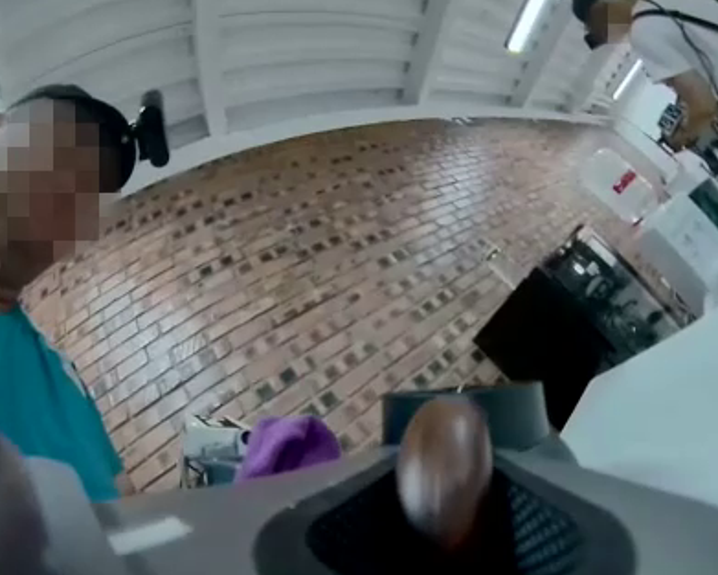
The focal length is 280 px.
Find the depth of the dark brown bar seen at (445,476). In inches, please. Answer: Roughly 2.7 inches.
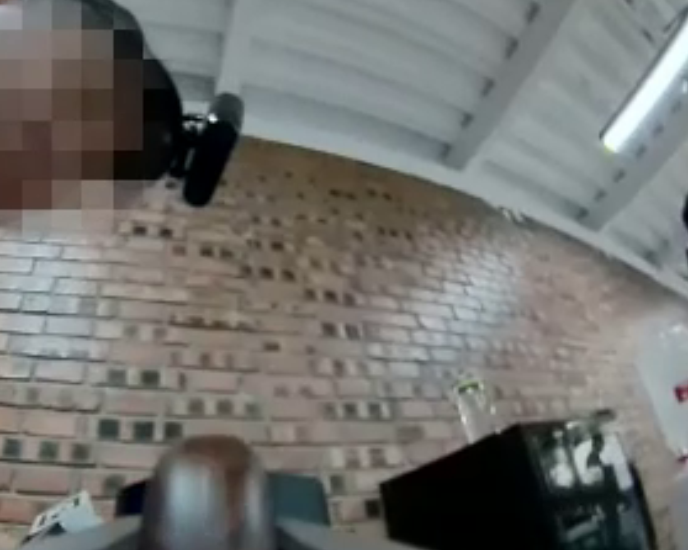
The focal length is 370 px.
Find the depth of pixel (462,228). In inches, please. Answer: Roughly 73.9 inches.
